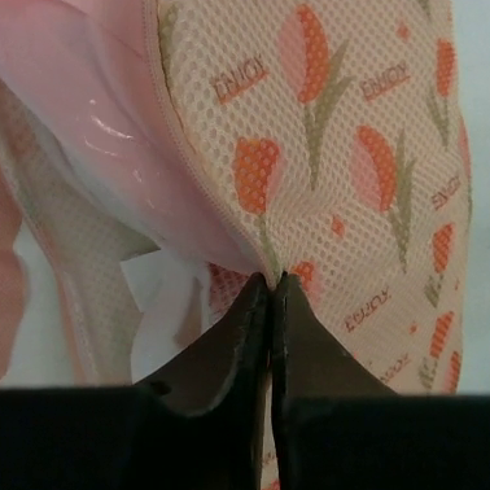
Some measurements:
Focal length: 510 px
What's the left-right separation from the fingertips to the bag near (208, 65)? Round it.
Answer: Close to 0.02 metres left.
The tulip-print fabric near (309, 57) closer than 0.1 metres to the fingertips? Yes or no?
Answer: Yes.
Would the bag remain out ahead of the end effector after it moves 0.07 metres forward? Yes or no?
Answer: No.
